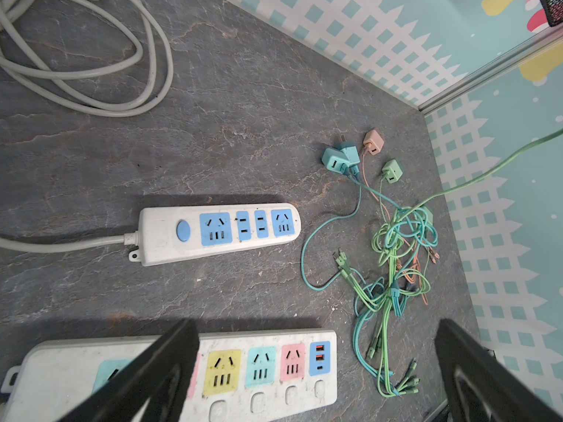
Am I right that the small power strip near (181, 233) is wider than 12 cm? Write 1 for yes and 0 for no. 0
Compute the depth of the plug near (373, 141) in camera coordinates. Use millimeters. around 551 mm
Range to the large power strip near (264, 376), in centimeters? around 27.0 cm
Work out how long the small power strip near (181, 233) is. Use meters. around 0.189 m
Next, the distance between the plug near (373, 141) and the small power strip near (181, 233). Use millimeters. around 424 mm
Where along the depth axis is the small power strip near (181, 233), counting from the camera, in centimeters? around 25.6 cm
